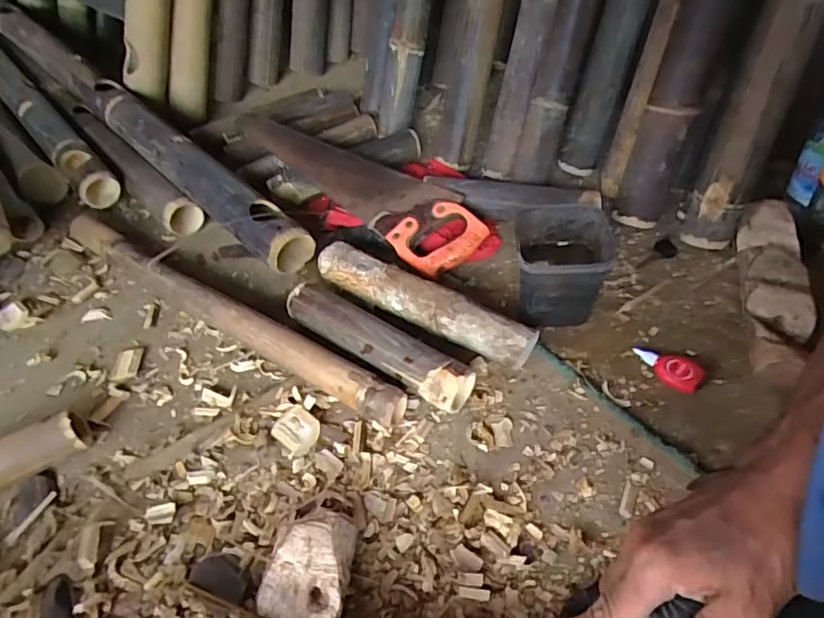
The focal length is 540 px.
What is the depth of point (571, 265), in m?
0.634
